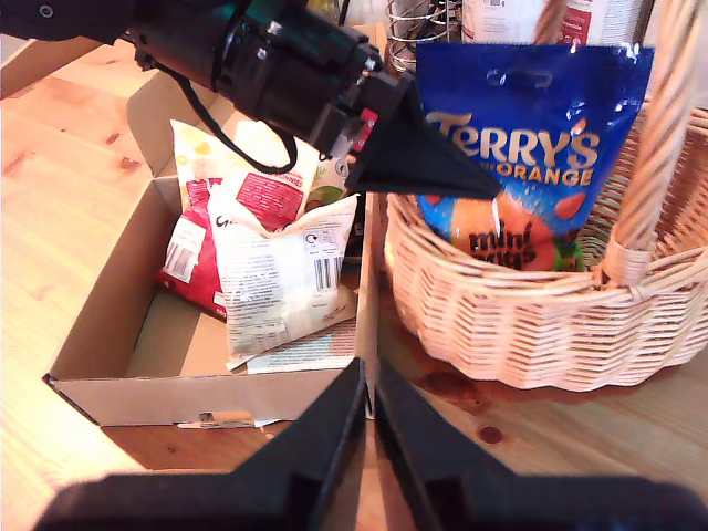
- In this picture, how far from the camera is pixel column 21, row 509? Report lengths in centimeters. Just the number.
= 32.0
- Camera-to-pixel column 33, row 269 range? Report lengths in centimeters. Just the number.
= 47.8
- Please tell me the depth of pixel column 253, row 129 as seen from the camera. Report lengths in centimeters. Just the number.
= 42.5
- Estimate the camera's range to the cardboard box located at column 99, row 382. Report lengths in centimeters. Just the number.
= 30.0
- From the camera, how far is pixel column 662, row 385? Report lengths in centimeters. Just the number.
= 32.6
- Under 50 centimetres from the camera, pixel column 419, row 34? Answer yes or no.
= No.
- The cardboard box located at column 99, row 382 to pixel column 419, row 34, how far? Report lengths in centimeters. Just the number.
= 52.1
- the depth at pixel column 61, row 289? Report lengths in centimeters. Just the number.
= 45.5
